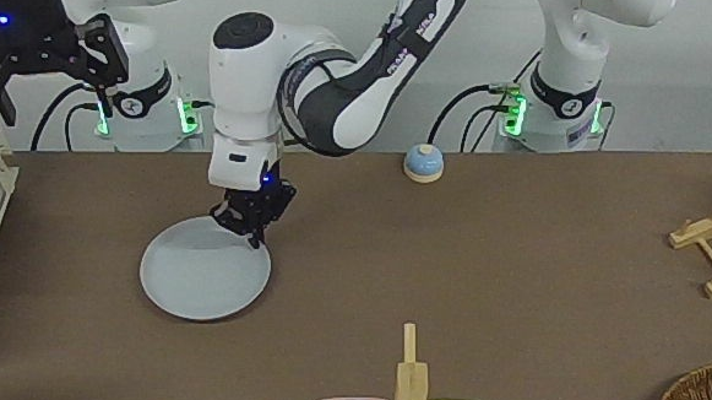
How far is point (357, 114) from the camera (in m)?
0.854
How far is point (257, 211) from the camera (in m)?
1.068
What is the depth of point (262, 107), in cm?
89.3
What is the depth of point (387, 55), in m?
0.835
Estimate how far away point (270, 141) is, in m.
0.938
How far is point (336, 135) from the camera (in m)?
0.859
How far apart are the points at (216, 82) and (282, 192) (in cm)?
23.9
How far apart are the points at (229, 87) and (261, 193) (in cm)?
17.6
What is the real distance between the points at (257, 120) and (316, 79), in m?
0.098
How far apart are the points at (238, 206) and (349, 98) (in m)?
0.268
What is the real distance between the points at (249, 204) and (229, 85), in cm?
20.6
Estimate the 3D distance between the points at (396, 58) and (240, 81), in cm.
17.9
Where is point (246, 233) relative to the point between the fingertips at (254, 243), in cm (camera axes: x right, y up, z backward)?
-0.5, 1.2, 3.7
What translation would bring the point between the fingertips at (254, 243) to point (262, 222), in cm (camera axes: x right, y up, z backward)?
1.8, 2.8, 4.2
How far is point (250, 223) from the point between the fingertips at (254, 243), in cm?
5.9
